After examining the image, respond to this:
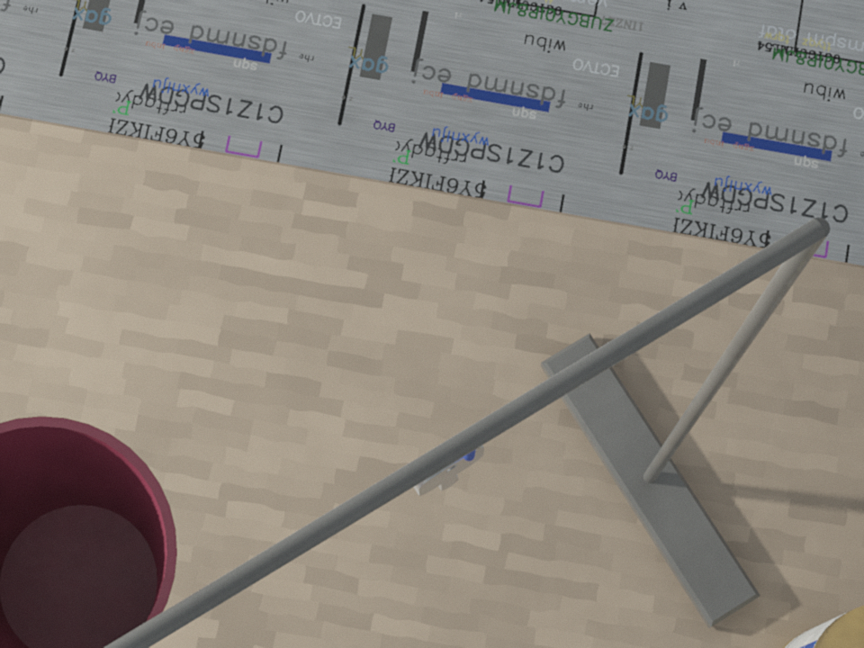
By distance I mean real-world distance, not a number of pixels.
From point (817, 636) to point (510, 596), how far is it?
0.578ft

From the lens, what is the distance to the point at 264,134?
183.6 centimetres

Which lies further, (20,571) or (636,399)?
(636,399)

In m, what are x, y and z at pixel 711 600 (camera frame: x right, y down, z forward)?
(0.141, 0.139, 1.009)

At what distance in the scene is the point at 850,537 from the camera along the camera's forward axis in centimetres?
102.9

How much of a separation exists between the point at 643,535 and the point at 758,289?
5.72 inches

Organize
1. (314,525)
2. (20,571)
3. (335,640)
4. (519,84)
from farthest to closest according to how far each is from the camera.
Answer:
1. (519,84)
2. (335,640)
3. (20,571)
4. (314,525)

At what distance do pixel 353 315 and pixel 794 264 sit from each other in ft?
1.522

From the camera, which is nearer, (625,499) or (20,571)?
(20,571)

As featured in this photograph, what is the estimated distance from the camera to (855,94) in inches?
72.78

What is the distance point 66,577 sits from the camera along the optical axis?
64.9 centimetres

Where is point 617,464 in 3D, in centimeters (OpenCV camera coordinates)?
(9.5, 7.2, 102.5)

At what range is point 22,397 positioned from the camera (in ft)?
3.425

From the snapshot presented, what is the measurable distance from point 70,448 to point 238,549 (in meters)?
0.430

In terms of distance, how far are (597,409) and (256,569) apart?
49.0 centimetres

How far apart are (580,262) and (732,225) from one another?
2.564ft

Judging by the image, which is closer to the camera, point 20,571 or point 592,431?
point 20,571

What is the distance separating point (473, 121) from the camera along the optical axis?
1840mm

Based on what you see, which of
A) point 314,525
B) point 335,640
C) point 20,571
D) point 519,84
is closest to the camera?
point 314,525

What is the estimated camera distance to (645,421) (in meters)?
1.032

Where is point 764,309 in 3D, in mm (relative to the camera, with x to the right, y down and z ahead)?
(112, -5, 672)

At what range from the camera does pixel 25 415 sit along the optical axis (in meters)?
1.042

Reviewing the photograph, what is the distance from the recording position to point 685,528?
1018 millimetres
